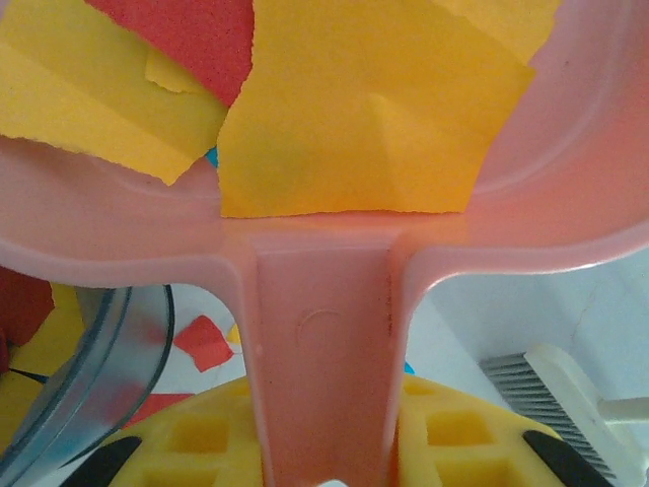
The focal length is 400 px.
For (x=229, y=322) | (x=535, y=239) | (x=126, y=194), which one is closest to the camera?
(x=535, y=239)

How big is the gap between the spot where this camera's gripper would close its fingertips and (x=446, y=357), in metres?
0.40

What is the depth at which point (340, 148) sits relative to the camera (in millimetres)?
73

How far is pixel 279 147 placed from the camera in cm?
7.3

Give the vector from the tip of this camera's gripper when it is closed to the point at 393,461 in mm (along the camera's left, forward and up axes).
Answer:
(-11, -22, -5)

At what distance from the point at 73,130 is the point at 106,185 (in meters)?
0.01

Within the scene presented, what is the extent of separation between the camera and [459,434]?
73 mm

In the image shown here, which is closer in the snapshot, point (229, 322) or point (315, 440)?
point (315, 440)

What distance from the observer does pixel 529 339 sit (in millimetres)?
498

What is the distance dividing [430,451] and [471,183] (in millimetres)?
48

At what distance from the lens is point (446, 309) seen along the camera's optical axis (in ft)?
1.54

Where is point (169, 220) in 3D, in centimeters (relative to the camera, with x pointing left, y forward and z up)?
(3.0, 7.8, 0.4)

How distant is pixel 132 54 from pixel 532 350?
17.83 inches

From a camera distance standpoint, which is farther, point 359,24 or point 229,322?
point 229,322

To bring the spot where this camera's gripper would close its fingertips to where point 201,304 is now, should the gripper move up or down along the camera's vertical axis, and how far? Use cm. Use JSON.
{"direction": "down", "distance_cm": 2.5}

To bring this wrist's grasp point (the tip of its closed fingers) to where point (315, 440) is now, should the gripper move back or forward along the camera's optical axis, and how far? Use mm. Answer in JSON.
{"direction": "back", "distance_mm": 22}

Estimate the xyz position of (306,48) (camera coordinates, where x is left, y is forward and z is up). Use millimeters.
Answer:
(3, 67, 33)

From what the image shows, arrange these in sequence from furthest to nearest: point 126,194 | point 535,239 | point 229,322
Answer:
point 229,322
point 126,194
point 535,239

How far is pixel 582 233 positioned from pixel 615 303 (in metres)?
0.64

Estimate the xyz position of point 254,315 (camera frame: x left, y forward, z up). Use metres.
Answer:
(0.011, 0.062, -0.011)

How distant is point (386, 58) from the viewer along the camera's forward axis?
6.9cm

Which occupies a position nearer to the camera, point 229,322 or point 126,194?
point 126,194

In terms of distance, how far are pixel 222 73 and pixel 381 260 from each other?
0.04 meters

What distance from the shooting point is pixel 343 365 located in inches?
2.65

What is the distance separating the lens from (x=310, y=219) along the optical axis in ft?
0.25

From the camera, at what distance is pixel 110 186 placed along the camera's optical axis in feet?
0.27

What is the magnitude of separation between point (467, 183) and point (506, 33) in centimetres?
2.6
